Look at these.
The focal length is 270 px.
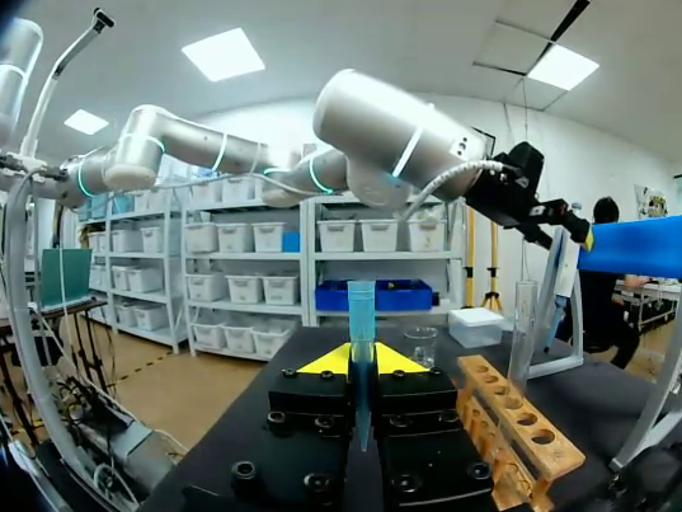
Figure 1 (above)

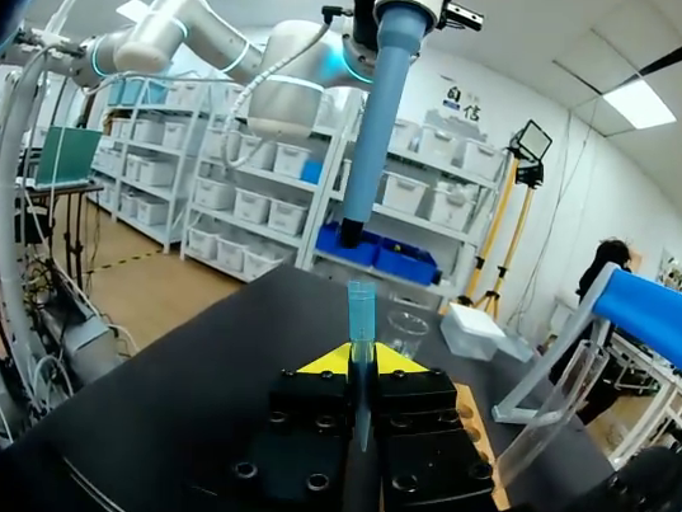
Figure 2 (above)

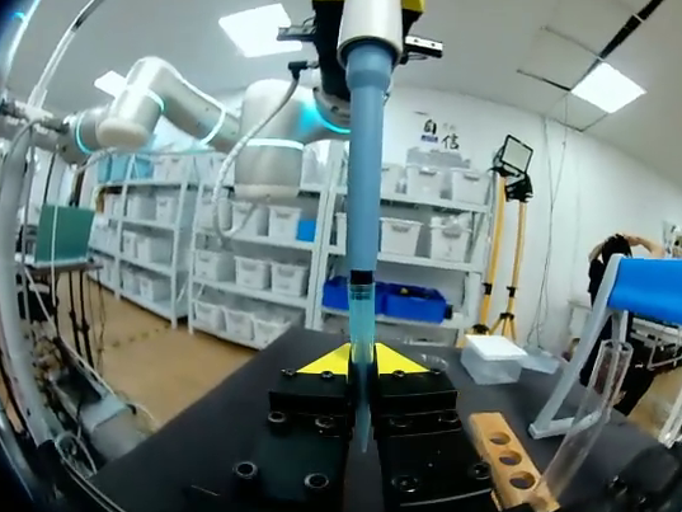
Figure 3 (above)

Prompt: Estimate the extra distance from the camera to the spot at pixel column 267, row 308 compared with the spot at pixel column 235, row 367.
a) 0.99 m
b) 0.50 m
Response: b) 0.50 m

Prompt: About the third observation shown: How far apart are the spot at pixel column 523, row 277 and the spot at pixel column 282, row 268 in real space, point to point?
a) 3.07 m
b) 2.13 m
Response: b) 2.13 m

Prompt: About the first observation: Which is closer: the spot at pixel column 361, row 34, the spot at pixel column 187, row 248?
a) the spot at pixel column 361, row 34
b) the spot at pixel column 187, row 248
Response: a) the spot at pixel column 361, row 34

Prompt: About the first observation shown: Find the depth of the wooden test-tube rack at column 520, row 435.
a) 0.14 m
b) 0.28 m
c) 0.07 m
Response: a) 0.14 m

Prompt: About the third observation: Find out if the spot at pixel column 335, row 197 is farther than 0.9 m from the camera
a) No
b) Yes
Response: b) Yes

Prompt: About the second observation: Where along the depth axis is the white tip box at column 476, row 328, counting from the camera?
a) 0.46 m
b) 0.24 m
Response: a) 0.46 m

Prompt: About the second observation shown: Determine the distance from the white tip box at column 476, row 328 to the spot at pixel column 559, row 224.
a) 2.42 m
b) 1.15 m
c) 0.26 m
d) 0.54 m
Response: a) 2.42 m

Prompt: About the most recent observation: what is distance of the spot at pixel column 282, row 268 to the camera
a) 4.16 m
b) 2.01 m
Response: b) 2.01 m

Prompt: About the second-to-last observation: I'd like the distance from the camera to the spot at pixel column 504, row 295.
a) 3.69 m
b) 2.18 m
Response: b) 2.18 m

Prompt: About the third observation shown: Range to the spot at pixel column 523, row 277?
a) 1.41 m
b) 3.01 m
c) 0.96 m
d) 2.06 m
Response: d) 2.06 m

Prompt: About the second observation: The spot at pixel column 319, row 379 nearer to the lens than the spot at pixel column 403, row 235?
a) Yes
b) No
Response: a) Yes

